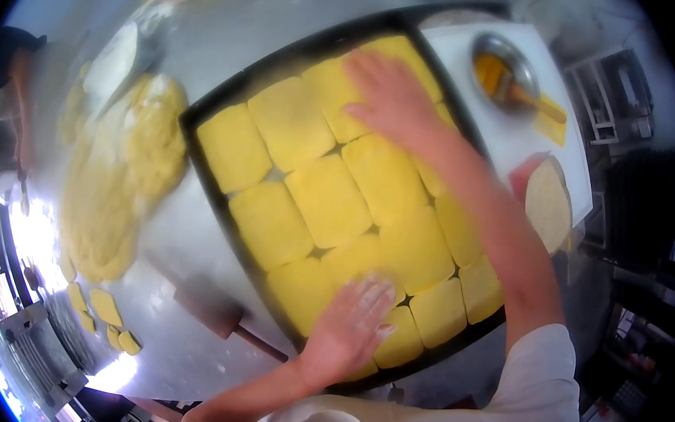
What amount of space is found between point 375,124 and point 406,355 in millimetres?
406

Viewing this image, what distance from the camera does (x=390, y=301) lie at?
0.949 ft

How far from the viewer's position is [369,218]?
36.6cm

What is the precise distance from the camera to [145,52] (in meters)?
0.309

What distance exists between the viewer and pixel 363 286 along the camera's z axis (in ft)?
1.028

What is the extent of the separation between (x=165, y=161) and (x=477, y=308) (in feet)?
2.020

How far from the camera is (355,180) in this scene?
360mm

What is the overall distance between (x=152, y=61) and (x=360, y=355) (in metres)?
0.647

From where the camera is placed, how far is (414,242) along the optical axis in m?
0.369

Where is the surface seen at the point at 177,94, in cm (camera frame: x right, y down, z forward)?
(-27.8, -20.6, 32.5)

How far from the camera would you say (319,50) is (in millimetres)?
316

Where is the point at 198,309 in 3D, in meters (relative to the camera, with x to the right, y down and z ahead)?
(-0.236, 0.169, 0.345)

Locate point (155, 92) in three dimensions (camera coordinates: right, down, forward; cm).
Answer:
(-31.4, -20.8, 30.0)

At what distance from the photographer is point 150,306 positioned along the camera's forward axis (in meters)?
0.393

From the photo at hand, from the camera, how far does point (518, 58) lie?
0.369 m

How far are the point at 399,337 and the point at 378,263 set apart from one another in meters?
0.149

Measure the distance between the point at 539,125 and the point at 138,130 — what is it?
32.43 inches

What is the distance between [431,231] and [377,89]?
232mm
